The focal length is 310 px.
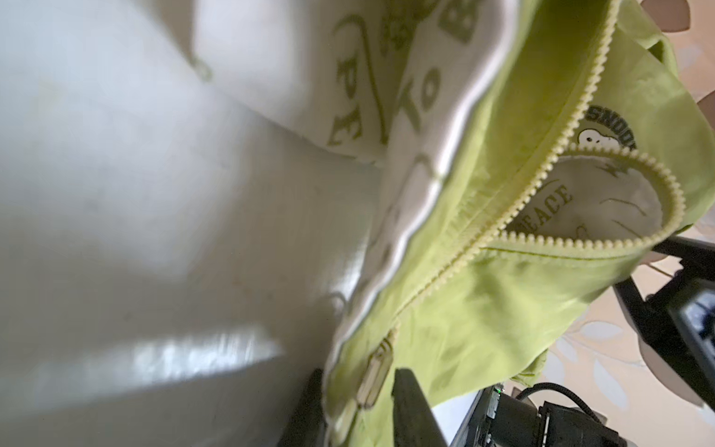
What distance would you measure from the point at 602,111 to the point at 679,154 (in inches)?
3.12

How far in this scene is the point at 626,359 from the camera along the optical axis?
0.625m

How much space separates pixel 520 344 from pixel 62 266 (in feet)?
0.633

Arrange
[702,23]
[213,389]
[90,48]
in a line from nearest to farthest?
[90,48] → [213,389] → [702,23]

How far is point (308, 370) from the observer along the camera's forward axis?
0.311 ft

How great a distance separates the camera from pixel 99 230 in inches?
1.75

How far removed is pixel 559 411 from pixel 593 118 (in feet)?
1.198

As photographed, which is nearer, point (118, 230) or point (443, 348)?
point (118, 230)

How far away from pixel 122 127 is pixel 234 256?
0.096 ft

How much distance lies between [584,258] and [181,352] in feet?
0.462

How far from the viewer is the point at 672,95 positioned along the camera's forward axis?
258 mm

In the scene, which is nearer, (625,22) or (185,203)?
(185,203)

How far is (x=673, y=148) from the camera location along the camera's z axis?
25.6cm

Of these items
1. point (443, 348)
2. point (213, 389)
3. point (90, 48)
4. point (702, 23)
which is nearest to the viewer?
point (90, 48)

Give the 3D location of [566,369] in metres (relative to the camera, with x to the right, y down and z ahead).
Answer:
(0.461, 0.300, 0.683)

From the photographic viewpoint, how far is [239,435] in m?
0.077

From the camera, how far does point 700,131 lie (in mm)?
254

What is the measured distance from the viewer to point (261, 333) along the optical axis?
0.251 feet

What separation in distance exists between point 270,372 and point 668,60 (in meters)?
0.410

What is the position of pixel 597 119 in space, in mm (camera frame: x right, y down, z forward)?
(198, -80, 248)

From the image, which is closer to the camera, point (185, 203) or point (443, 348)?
point (185, 203)

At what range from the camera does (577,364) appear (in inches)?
26.45

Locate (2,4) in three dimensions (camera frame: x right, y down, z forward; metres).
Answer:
(-0.038, -0.022, 0.033)
